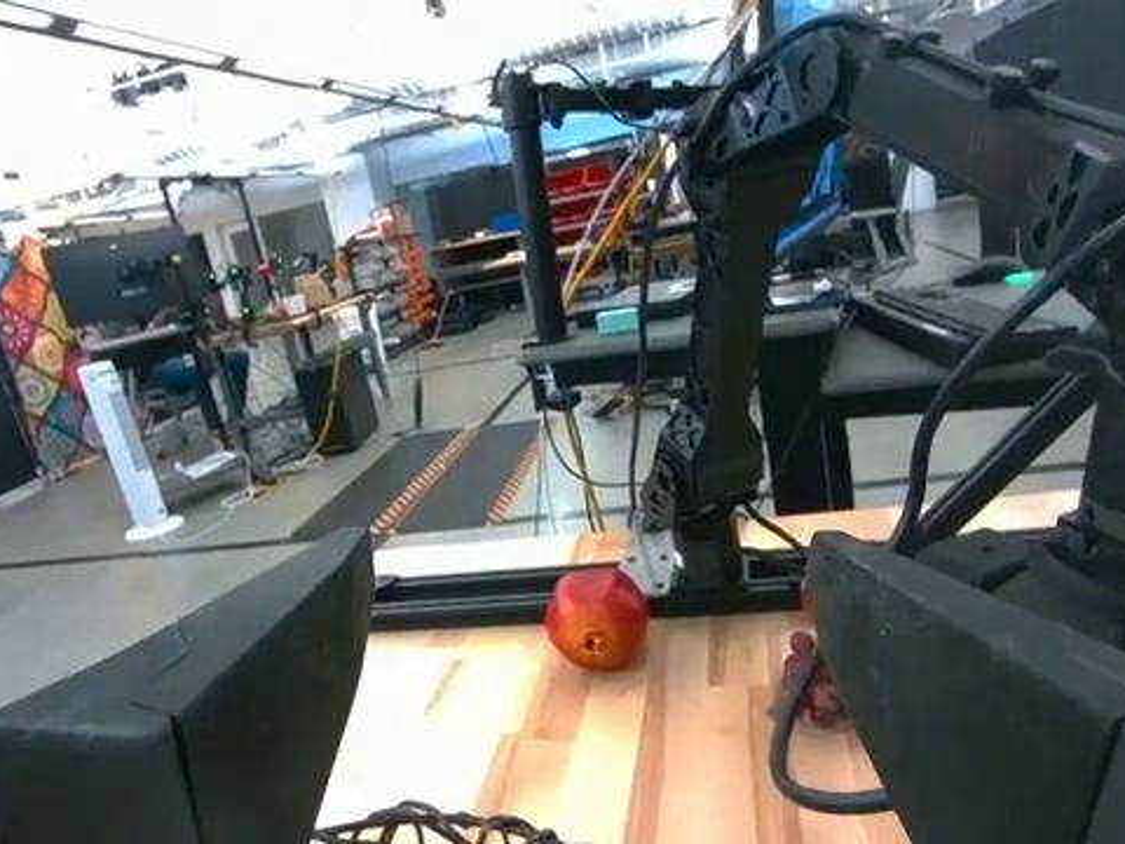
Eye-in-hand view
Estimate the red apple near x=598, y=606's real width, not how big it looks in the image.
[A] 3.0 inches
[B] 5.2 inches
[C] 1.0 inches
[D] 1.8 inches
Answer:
A
